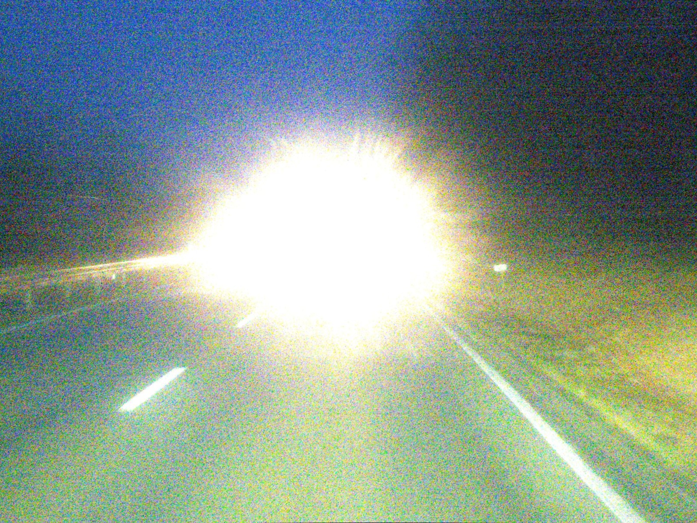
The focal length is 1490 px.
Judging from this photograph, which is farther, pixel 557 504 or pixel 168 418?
pixel 168 418

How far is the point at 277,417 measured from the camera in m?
12.5

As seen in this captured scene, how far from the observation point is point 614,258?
31.1 m

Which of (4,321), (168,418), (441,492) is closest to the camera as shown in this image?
(441,492)

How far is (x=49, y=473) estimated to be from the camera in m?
9.49

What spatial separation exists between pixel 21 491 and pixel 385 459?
262 cm

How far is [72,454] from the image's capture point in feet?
34.0

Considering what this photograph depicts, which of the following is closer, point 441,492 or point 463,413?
point 441,492

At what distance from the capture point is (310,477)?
9.27 m

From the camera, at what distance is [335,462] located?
9.91m

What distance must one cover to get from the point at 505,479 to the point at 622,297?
1495cm

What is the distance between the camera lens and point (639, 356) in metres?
16.7

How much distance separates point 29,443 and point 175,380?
484cm

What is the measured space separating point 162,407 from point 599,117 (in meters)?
27.2

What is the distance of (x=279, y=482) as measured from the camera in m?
9.17

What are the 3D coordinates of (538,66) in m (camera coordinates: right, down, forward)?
(5.47, -5.59, 42.91)

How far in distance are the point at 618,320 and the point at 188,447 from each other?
1093cm

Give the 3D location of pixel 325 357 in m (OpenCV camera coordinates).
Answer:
(-0.29, 1.21, 18.88)

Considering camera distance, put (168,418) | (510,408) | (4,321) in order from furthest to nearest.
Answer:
(4,321), (510,408), (168,418)

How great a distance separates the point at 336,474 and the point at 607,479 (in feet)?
5.63

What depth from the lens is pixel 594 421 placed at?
37.5 ft

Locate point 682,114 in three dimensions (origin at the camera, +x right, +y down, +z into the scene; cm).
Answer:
(734, -321, 3265)

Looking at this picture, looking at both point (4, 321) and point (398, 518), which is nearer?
point (398, 518)
